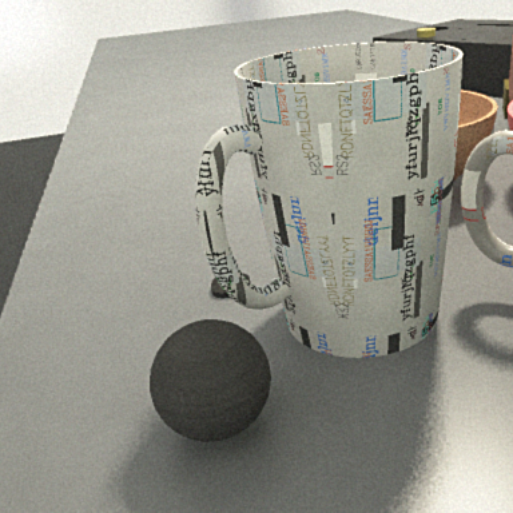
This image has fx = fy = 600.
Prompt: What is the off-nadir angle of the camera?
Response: 64 deg

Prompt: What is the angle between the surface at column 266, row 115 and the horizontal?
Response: 88 deg

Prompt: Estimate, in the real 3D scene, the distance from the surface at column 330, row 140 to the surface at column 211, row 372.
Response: 3.4 inches

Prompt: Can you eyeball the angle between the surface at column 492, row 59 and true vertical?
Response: 0 deg

